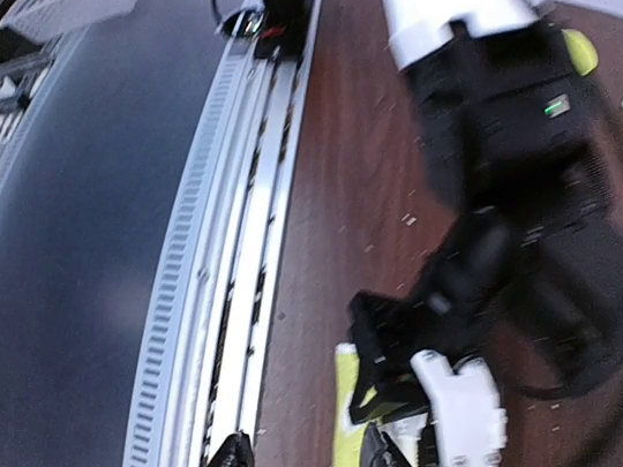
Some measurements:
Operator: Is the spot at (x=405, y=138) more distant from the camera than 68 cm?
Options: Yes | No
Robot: No
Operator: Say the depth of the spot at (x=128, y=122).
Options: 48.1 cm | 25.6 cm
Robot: 48.1 cm
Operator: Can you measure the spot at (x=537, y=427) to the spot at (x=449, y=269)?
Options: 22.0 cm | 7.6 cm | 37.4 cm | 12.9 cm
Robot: 22.0 cm
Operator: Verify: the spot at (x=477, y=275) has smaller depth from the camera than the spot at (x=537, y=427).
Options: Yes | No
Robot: Yes
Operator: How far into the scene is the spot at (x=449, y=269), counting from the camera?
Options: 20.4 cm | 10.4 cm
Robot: 20.4 cm
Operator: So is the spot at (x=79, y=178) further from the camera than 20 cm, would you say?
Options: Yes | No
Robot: Yes
